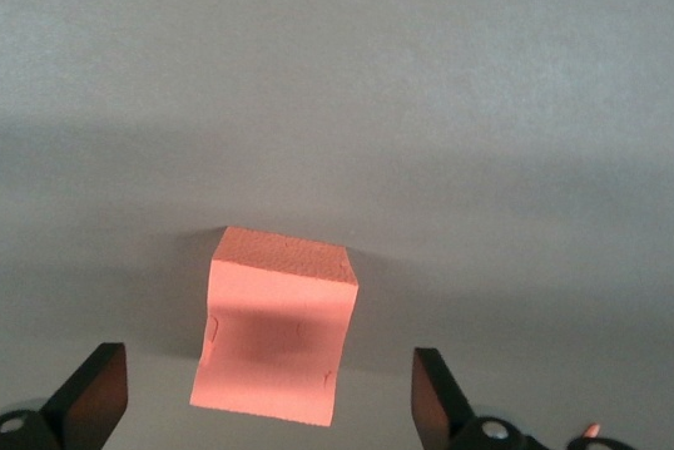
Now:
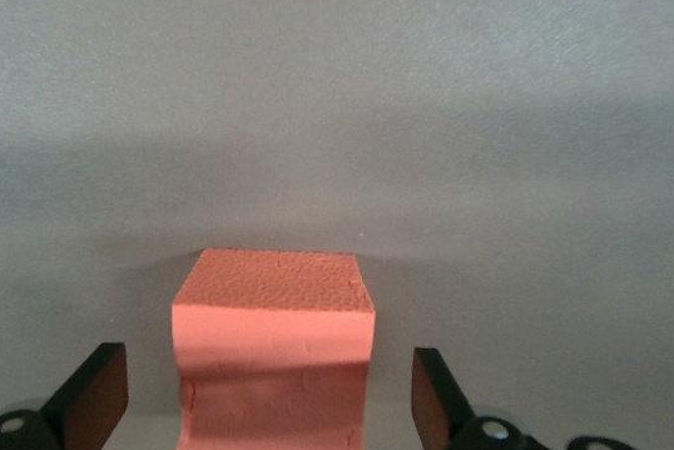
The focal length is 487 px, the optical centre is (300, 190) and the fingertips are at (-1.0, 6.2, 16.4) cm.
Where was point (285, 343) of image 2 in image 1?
[290, 299]
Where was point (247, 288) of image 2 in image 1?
[264, 257]
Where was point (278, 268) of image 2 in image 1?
[286, 248]
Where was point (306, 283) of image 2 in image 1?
[308, 260]
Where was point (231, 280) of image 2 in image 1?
[251, 250]
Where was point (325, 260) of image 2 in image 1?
[322, 247]
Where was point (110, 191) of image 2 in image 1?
[137, 169]
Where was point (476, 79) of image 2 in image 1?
[457, 124]
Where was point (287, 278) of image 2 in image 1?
[293, 255]
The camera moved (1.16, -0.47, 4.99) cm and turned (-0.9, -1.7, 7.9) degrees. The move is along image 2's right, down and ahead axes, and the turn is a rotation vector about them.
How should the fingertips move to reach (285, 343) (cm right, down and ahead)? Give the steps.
Same point in image 1: (290, 299)
Lens distortion: small
Corrected for the turn = (290, 299) rotated by (0.9, 1.7, -7.9) degrees = (319, 290)
Parallax in y = 290 − 343 = -53 px
Pixels from centre = 290 − 190 = 100 px
Depth = (focal length × move down − pixels from centre × move ahead) / parallax = (487 × (-0.47) − 100 × 4.99) / (-53) = (-228.89 − 499) / (-53) = -727.89 / (-53) = 13.7 cm
Right of the camera = (x − centre x) × depth / focal length = (285 − 300) × 13.7 / 487 = -0.4 cm
Down from the camera = (y − centre y) × depth / focal length = (343 − 190) × 13.7 / 487 = 4.3 cm
From the fingertips = (right, down, depth) − fingertips = (-0.4, 4.3, 13.7) − (-1.0, 6.2, 16.4) = (0.6, -1.9, -2.7) cm
Between the fingers? no
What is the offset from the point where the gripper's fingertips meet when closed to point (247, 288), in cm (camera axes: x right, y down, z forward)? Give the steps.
Same point in image 1: (264, 257)
Lens distortion: small
Corrected for the turn = (264, 257) rotated by (0.9, 1.7, -7.9) degrees = (287, 252)
Parallax in x = 287 − 247 = 40 px
Pixels from centre = 287 − 300 = -13 px
Depth = (focal length × move right − pixels from centre × move ahead) / parallax = (487 × 1.16 − (-13) × 4.99) / 40 = (564.92 − (-64.87)) / 40 = 629.79 / 40 = 15.7 cm
Right of the camera = (x − centre x) × depth / focal length = (247 − 300) × 15.7 / 487 = -1.7 cm
Down from the camera = (y − centre y) × depth / focal length = (288 − 190) × 15.7 / 487 = 3.2 cm
From the fingertips = (right, down, depth) − fingertips = (-1.7, 3.2, 15.7) − (-1.0, 6.2, 16.4) = (-0.7, -3.0, -0.7) cm
Between the fingers? no
